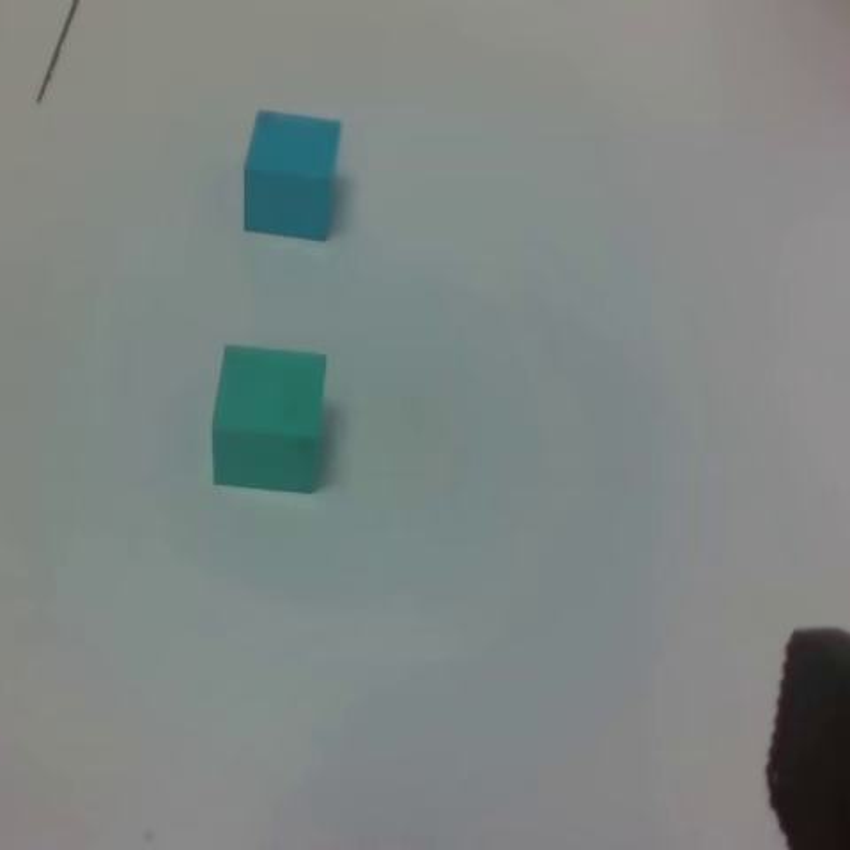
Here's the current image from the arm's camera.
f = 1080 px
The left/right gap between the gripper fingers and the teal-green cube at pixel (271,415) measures 0.4 in left.
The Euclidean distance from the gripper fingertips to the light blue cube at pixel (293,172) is 15.3 in.
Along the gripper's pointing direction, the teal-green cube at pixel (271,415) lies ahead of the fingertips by 10.6 in.
